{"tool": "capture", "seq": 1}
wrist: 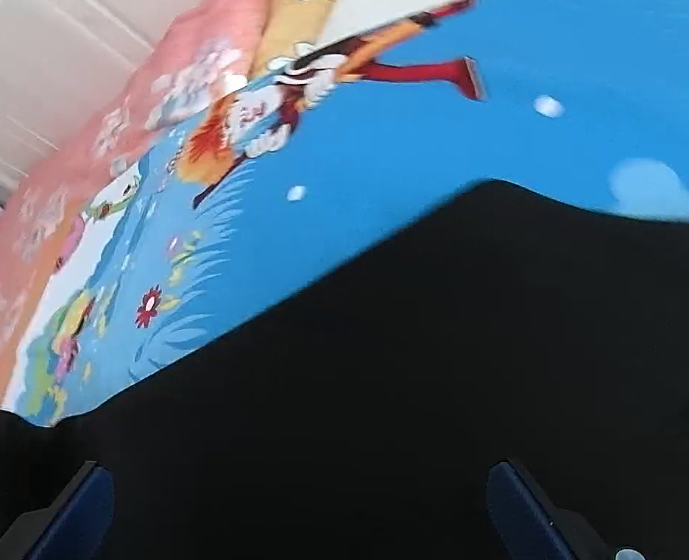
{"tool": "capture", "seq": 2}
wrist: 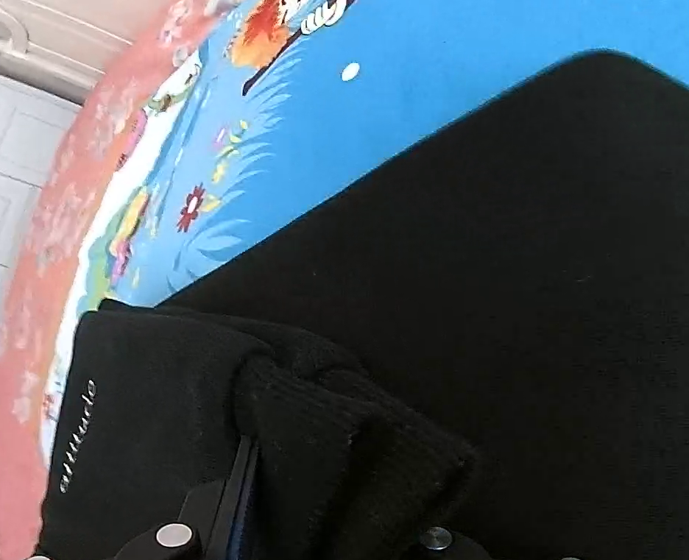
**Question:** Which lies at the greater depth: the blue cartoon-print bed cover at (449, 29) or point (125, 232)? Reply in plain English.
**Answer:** The more distant is point (125, 232).

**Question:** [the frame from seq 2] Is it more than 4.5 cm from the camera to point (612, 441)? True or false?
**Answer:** True.

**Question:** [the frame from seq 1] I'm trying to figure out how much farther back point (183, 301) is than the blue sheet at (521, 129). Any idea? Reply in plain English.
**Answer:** Something like 10 cm.

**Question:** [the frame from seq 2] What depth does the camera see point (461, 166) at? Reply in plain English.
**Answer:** Point (461, 166) sits about 12 cm away.

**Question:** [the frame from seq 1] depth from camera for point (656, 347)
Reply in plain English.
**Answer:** Depth: 11 cm.

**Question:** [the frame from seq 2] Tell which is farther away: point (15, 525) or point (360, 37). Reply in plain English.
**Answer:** point (15, 525)

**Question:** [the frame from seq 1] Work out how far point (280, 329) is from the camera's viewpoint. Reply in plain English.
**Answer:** I'd estimate 21 cm.

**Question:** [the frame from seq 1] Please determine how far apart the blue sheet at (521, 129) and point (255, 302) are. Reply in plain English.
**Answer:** Close to 18 cm.

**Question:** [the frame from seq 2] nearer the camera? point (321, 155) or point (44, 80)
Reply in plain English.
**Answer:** Closer: point (321, 155)

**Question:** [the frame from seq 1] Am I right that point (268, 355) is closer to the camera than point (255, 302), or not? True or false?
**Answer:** True.

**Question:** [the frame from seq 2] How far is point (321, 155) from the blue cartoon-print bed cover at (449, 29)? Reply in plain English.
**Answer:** Roughly 9 cm in a straight line.

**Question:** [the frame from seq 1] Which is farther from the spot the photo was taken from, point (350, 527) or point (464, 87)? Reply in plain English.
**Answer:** point (464, 87)

